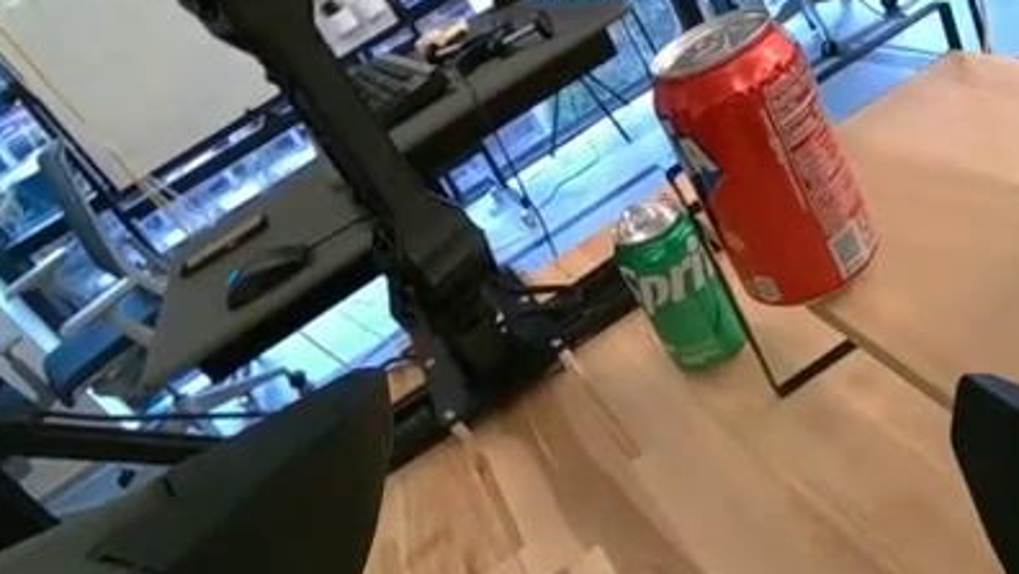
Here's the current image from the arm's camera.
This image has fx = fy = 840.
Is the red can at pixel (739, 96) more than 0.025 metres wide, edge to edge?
Yes.
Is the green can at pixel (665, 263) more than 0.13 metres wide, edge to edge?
No.
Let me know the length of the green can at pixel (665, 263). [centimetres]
12.9 centimetres.
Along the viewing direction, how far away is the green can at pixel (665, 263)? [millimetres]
561 millimetres.
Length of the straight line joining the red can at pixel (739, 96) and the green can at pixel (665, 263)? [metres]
0.249 metres.
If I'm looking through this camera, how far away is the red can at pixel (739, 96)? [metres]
0.321 metres.
